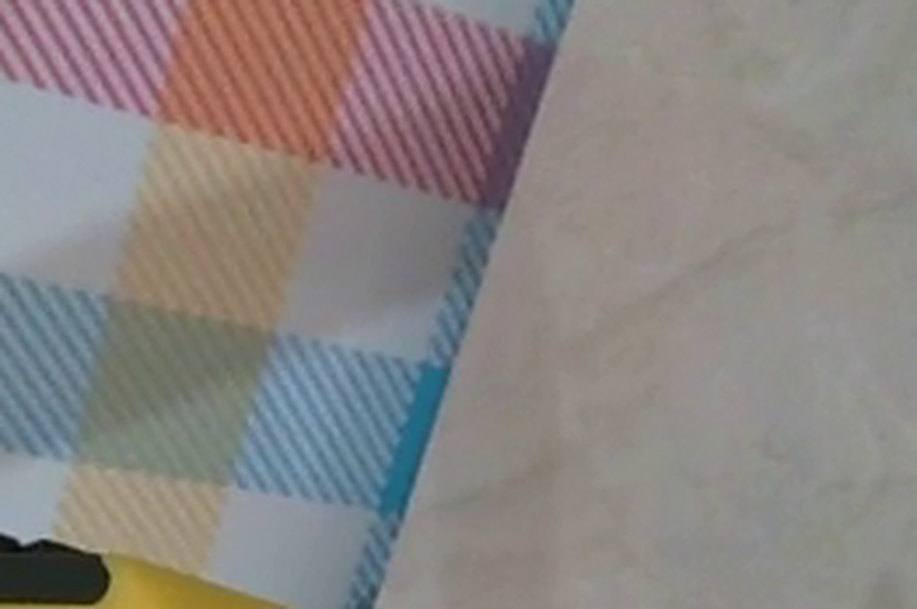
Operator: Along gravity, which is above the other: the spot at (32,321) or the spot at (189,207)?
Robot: the spot at (32,321)
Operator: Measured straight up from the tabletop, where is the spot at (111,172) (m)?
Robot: approximately 0.175 metres
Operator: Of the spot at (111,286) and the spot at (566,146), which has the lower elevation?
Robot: the spot at (566,146)
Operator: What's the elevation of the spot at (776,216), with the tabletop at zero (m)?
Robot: approximately 0.000 metres
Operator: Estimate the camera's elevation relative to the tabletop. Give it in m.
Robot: approximately 0.320 metres
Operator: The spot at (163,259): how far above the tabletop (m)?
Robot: approximately 0.140 metres
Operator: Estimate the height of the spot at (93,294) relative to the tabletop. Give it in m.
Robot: approximately 0.170 metres
